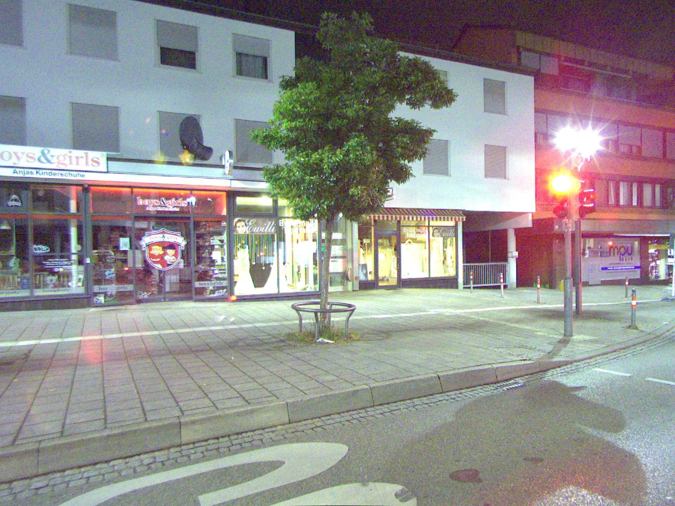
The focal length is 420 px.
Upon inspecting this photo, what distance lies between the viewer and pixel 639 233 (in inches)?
987

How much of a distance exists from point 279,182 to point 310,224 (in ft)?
20.1

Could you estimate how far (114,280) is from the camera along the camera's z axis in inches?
509

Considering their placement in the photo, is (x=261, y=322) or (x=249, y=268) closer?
(x=261, y=322)

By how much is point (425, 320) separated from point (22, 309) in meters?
9.17

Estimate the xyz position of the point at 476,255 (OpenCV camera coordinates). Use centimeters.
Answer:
(857, 14, 2547)

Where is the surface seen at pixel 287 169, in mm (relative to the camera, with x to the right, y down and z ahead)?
(-812, -1308, 6768)

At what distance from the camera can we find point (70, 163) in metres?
9.68

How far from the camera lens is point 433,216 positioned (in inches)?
695

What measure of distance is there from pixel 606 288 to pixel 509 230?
5.34 m

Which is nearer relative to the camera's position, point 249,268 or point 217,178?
point 217,178

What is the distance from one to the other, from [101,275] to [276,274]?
15.3ft

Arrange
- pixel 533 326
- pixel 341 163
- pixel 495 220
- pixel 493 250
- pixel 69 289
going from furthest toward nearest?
pixel 493 250 > pixel 495 220 > pixel 69 289 > pixel 533 326 > pixel 341 163

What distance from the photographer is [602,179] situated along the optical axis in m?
24.0

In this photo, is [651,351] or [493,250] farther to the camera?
[493,250]

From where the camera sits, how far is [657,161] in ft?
82.7

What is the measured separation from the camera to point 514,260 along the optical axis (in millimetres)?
22754

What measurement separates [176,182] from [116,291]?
4.57 metres

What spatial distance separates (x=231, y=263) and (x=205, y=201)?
151 inches

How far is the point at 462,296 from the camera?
14.4 metres

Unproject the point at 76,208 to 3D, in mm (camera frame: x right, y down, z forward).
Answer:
(-6480, -1054, 10421)

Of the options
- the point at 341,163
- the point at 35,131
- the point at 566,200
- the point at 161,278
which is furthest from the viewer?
the point at 35,131

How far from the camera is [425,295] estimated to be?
14115mm
